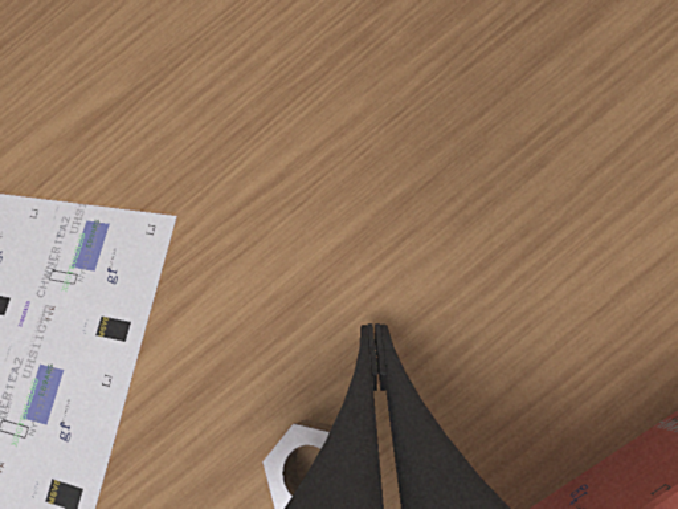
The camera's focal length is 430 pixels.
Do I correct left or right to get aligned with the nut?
Should be left.
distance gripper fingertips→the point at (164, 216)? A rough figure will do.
Roughly 10 cm.
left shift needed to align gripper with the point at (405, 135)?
No.
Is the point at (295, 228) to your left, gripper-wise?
Yes.
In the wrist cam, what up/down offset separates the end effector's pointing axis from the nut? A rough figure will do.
That's 3 cm down, gripper frame.
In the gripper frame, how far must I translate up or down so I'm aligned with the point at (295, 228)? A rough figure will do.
Jog 2 cm up.
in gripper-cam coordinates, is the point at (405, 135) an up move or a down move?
Shift up, then it points at the point at (405, 135).
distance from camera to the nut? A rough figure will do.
13 cm from the camera.
